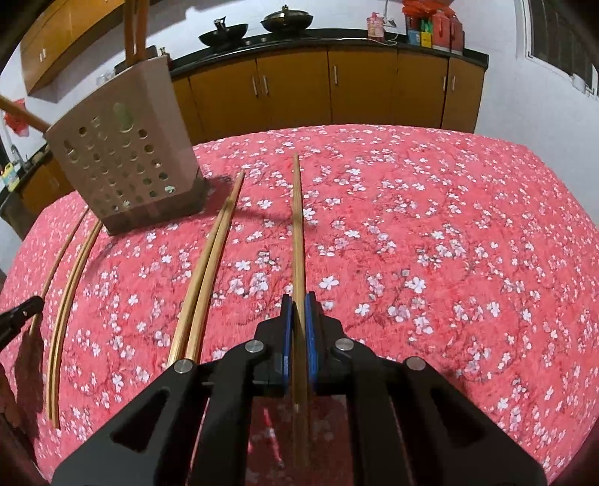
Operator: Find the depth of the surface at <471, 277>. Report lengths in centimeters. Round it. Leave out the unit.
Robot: 13
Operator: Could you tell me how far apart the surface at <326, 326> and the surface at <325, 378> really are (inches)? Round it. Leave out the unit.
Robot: 1
